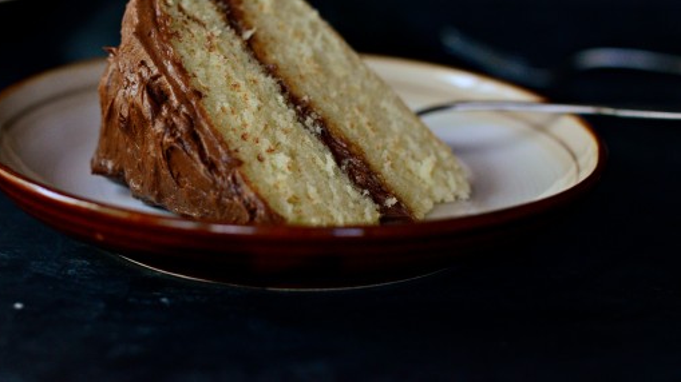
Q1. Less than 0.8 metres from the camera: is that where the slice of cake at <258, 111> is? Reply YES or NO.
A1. YES

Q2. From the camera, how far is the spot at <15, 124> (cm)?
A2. Maybe 46.0 centimetres.

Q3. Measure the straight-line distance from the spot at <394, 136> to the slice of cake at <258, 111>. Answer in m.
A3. roughly 0.055 metres

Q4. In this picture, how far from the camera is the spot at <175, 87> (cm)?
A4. Maybe 41.3 centimetres.

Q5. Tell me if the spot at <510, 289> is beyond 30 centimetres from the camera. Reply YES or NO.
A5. YES

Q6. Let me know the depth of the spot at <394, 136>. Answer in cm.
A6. It's 46.2 centimetres away.

